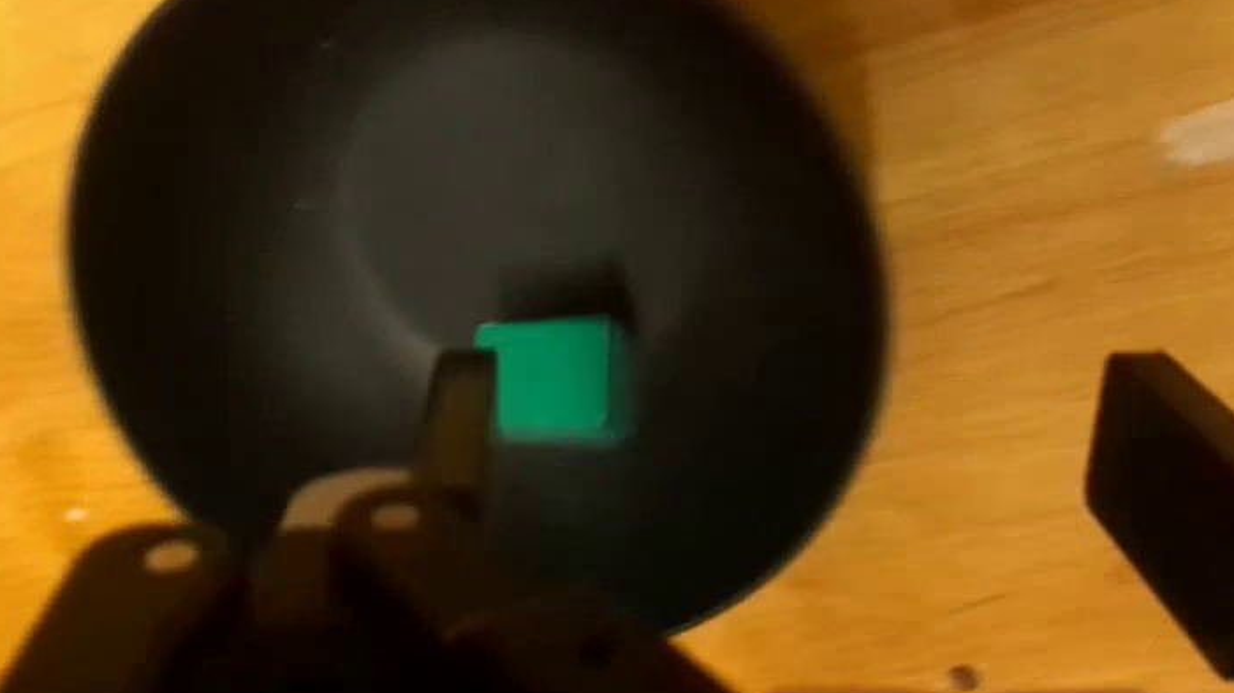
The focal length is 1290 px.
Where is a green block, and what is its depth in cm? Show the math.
Location: (560, 380)
Endpoints: (549, 318), (557, 444)
Size in the image = √((557 - 549)² + (444 - 318)²) = 126 px
Physical size ≈ 3.2 cm
Depth = focal length × physical size / size in the image = 1290 × 3.2 / 126 = 32.8 cm
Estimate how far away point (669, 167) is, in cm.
30.5
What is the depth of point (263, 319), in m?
0.324
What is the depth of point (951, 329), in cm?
31.2
